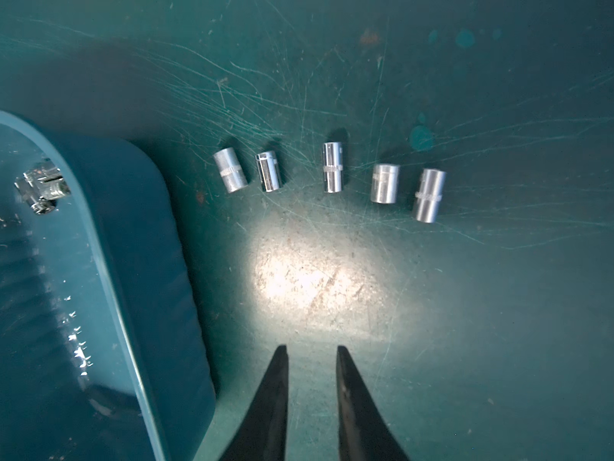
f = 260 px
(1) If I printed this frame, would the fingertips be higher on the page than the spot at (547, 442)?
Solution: yes
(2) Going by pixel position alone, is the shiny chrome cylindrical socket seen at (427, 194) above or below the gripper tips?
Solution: above
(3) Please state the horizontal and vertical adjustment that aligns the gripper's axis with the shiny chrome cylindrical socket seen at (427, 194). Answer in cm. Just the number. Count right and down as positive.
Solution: 6, -4
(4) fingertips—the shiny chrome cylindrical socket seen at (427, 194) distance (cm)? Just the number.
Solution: 10
